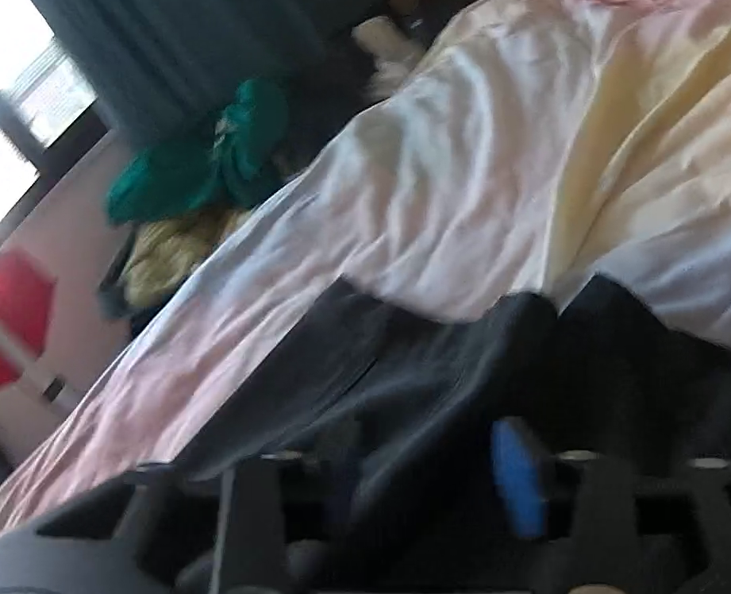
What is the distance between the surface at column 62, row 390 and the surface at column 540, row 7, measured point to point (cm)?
Going straight from the surface at column 62, row 390 to the surface at column 540, row 7 covers 114 centimetres.

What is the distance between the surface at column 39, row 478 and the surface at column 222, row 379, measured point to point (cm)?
Going straight from the surface at column 39, row 478 to the surface at column 222, row 379 covers 29 centimetres.

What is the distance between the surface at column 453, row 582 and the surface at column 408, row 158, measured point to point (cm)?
Going straight from the surface at column 453, row 582 to the surface at column 408, row 158 covers 42 centimetres.

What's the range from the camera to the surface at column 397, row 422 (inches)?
The depth of the surface at column 397, row 422 is 12 inches.

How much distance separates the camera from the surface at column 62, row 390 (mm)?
The range from the camera to the surface at column 62, row 390 is 1149 millimetres.

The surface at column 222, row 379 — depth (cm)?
The distance from the camera to the surface at column 222, row 379 is 48 centimetres.

